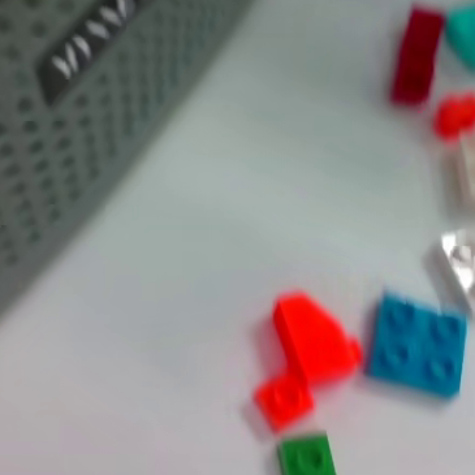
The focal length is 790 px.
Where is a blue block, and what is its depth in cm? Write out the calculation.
Location: (419, 340)
Endpoints: (375, 334), (463, 358)
Size in the image = sqrt((463 - 375)^2 + (358 - 334)^2) = 91 px
Physical size: about 3.1 cm
Depth = focal length * physical size / size in the image = 790 * 3.1 / 91 = 26.9 cm
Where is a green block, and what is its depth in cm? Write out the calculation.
Location: (306, 462)
Endpoints: (282, 473), (333, 463)
Size in the image = sqrt((333 - 282)^2 + (473 - 463)^2) = 52 px
Physical size: about 1.7 cm
Depth = focal length * physical size / size in the image = 790 * 1.7 / 52 = 25.8 cm
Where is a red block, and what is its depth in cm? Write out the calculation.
Location: (426, 26)
Endpoints: (398, 53), (434, 60)
Size in the image = sqrt((434 - 398)^2 + (60 - 53)^2) = 37 px
Physical size: about 1.6 cm
Depth = focal length * physical size / size in the image = 790 * 1.6 / 37 = 34.2 cm
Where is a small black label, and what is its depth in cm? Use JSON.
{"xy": [72, 56], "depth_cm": 21.9}
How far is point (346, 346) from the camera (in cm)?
27.3
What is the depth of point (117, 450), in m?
0.262
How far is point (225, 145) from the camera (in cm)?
32.9
